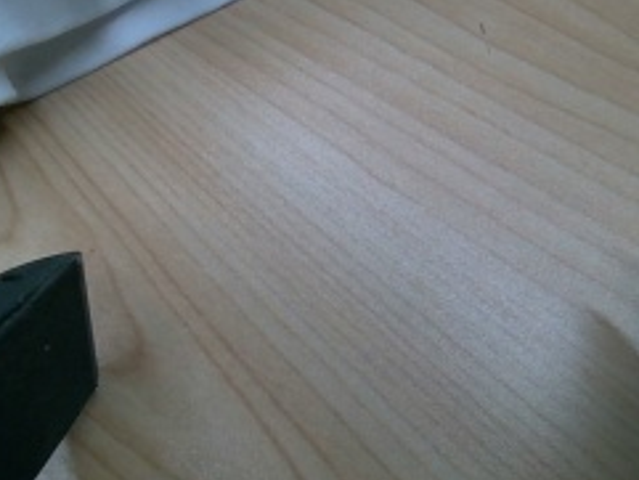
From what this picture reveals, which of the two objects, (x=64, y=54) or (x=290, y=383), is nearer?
(x=290, y=383)

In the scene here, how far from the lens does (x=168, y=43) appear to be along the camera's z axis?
12.7 centimetres

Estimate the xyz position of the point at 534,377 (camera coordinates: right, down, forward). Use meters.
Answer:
(0.035, 0.023, 0.096)

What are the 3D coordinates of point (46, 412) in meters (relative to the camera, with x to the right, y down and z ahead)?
(-0.033, 0.021, 0.070)

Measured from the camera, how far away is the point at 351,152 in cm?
11.5

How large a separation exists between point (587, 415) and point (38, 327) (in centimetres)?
8.2

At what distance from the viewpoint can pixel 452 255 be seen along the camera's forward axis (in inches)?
4.14

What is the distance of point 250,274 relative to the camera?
0.340 feet

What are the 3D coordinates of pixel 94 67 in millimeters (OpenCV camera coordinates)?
(-49, -37, 123)

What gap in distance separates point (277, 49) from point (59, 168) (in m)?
0.052

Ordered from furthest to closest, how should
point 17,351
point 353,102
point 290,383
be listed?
point 353,102, point 290,383, point 17,351

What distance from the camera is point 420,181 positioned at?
0.367 feet

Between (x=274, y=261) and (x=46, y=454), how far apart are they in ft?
0.158

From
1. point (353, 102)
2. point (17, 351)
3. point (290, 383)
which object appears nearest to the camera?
point (17, 351)

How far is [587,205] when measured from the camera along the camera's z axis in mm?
110

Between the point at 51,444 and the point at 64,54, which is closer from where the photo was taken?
the point at 51,444

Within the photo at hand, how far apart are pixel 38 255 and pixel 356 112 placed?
67 mm

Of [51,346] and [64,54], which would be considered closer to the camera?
[51,346]

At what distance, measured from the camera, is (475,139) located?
0.116 meters

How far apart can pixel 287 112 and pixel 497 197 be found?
0.149 ft

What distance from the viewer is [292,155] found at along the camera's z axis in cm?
11.4

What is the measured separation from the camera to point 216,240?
0.349ft
